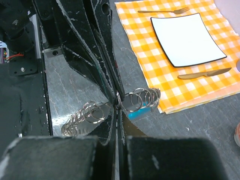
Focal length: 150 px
teleop check: sideways distance from claw to the orange-and-white checked cloth located at <139, 45> in cm? -> right by 7.1 centimetres
How far in the gripper's pointing direction does the orange-and-white checked cloth located at <139, 45> lie beyond the fingertips in cm? -> about 35.6 centimetres
